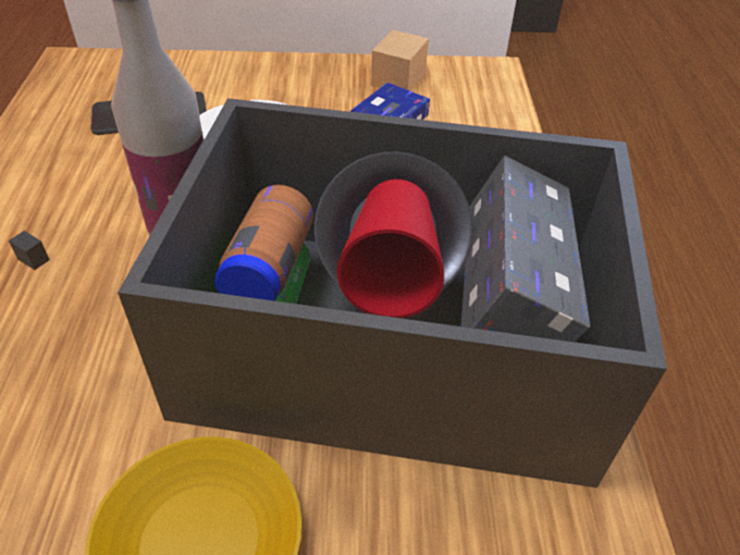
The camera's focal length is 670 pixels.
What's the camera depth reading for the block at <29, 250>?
approx. 70.6 cm

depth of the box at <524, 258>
approx. 51.1 cm

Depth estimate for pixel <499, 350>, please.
approx. 45.8 cm

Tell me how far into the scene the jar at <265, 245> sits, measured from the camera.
approx. 58.1 cm

